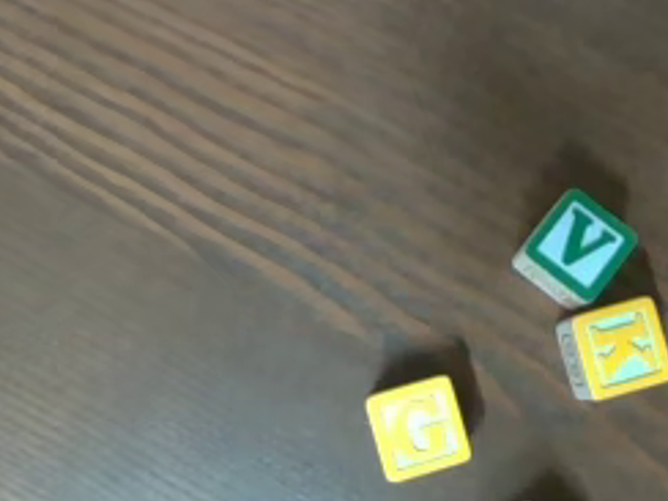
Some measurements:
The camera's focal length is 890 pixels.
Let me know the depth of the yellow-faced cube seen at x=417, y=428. roughly 30.3cm
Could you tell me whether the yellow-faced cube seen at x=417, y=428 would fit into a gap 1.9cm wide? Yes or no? no
